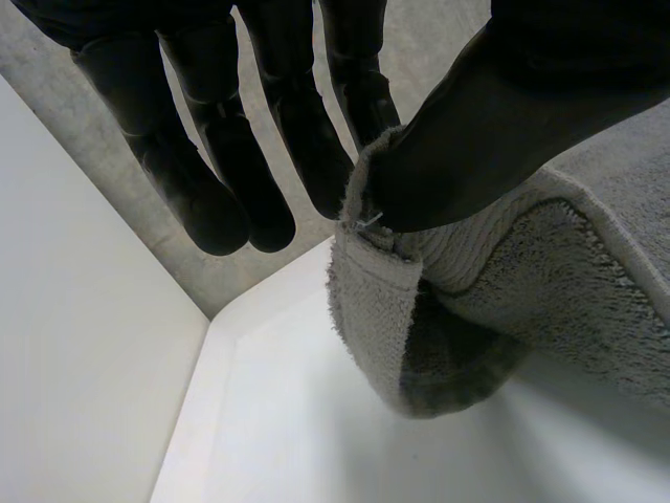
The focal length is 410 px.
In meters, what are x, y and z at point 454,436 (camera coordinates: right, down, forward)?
(0.066, 0.101, 0.227)

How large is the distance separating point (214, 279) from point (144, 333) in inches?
7.00

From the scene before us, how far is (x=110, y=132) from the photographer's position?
55.8 centimetres

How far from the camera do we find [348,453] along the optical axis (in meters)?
0.269

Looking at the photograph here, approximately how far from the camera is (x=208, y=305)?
2.140ft

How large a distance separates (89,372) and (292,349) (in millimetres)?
188

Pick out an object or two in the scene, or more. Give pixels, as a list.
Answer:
- towel (544, 262)

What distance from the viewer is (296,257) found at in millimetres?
649

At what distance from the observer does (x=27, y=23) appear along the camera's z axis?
0.511 m

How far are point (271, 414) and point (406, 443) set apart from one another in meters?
0.149

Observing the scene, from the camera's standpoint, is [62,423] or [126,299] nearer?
[62,423]

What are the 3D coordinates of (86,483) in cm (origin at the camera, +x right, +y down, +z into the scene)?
(-18.8, 17.2, 30.7)

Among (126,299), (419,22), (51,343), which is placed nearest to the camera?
(51,343)

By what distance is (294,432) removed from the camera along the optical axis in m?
0.319

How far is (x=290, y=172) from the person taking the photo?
60.8cm

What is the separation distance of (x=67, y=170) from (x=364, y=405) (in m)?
0.490

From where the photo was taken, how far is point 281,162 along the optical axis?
1.976 ft

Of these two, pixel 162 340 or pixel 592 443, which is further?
pixel 162 340
